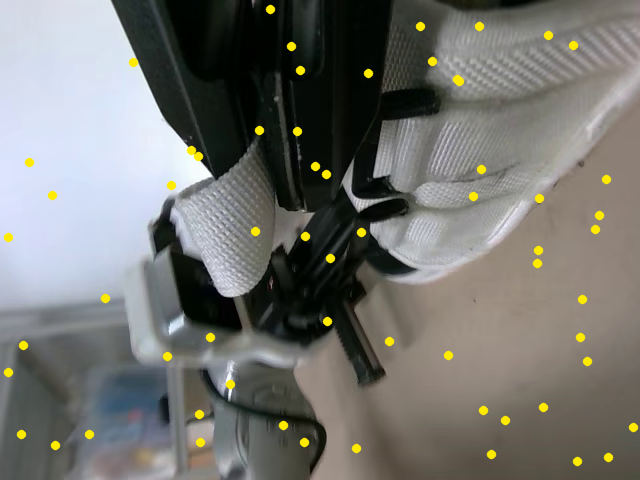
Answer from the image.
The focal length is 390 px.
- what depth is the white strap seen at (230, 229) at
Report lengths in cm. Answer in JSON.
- {"answer_cm": 7.2}
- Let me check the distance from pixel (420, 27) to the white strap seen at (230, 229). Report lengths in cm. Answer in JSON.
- {"answer_cm": 5.1}
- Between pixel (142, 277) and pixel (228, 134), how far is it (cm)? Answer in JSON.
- {"answer_cm": 14.5}
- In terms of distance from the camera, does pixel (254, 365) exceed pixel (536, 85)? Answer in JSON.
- {"answer": true}
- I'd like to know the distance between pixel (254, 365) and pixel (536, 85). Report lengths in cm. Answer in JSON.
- {"answer_cm": 24.2}
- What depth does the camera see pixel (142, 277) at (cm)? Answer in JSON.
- {"answer_cm": 18.5}
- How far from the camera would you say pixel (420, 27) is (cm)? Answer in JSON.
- {"answer_cm": 7.1}
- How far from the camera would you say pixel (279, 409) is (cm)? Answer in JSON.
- {"answer_cm": 26.2}
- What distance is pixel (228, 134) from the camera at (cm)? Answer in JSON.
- {"answer_cm": 6.3}
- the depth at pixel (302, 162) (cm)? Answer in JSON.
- {"answer_cm": 6.7}
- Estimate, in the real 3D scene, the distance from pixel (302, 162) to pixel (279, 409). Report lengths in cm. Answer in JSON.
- {"answer_cm": 23.4}
